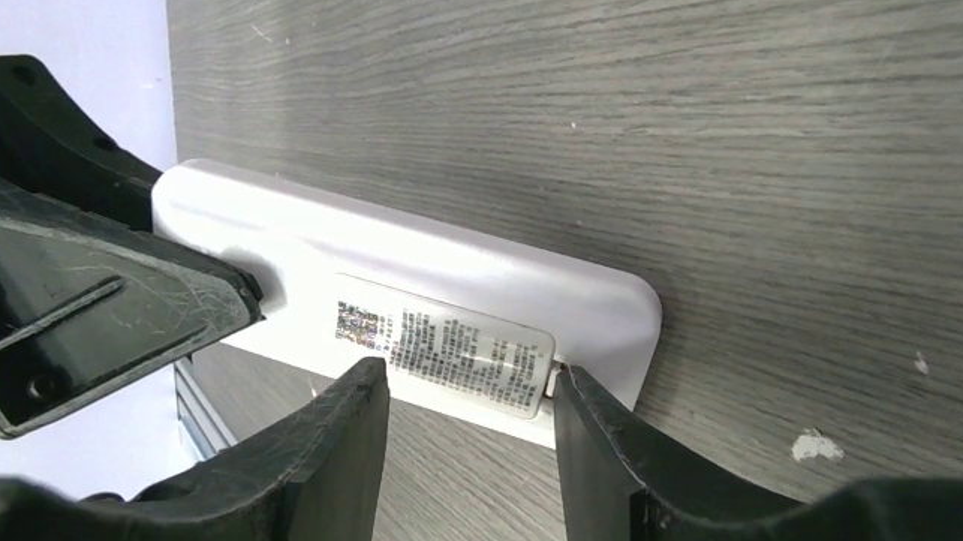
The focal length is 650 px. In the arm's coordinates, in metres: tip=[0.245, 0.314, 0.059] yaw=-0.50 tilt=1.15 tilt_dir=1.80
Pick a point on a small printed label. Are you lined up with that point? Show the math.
Small printed label: pixel (480, 355)
Where the gripper would land if it went straight down: (482, 377)
Error right in the picture ≈ -0.001 m
Error up in the picture ≈ 0.005 m
Picture right, in the arm's axes = (cos(yaw), sin(yaw)) = (cos(-0.50), sin(-0.50)) = (0.878, -0.479)
Picture up, in the arm's axes = (-sin(yaw), cos(yaw)) = (0.479, 0.878)
Move = error right × picture right + error up × picture up = -0.001 × (0.878, -0.479) + 0.005 × (0.479, 0.878) = (0.002, 0.005) m
Goal = tip + move = (0.245, 0.314) + (0.002, 0.005) = (0.247, 0.319) m
Length of the move = √(0.002² + 0.005²) = 0.005 m
Lined up (within 0.02 m)? 0.005 < 0.02, so yes
